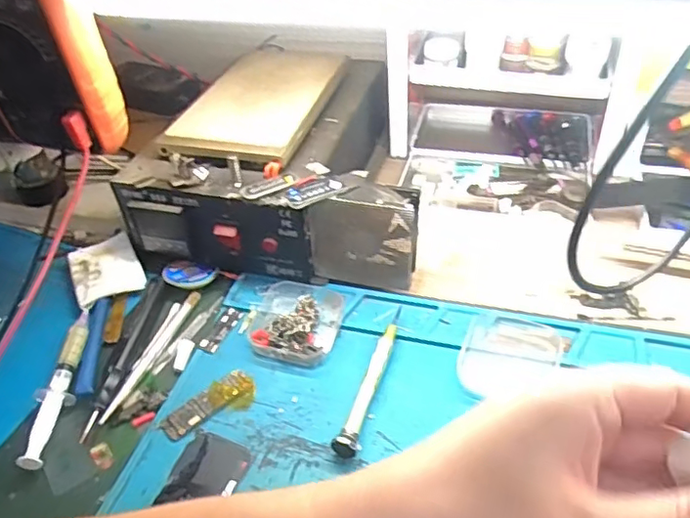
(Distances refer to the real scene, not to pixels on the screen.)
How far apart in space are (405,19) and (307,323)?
0.945 feet

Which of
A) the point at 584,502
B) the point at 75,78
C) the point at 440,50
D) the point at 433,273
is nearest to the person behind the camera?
the point at 584,502

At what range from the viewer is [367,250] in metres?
0.448

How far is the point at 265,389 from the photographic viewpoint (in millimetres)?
398

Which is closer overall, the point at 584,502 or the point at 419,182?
the point at 584,502

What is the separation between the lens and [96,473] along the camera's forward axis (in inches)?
14.27

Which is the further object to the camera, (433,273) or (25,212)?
(25,212)

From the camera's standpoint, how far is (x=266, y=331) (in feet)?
1.403

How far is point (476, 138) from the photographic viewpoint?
0.652 m

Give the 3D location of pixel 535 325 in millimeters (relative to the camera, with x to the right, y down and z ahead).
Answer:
(138, 49, 416)

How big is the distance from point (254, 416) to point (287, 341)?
0.058 metres

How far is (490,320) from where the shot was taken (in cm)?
42.3

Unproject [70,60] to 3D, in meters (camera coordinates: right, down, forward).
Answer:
(-0.162, -0.118, 0.338)

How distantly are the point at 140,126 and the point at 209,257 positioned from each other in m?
0.212

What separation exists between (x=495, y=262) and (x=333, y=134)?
0.569 feet

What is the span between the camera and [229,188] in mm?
432

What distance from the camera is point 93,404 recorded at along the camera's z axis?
385 millimetres

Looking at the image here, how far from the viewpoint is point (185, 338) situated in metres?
0.435

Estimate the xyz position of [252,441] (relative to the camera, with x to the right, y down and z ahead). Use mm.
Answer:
(-60, 118, 370)

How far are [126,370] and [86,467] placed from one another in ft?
0.229

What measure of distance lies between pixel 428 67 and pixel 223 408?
36.3cm

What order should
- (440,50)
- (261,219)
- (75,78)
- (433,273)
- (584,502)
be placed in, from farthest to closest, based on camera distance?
(440,50)
(433,273)
(261,219)
(75,78)
(584,502)

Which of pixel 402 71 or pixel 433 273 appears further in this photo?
pixel 402 71
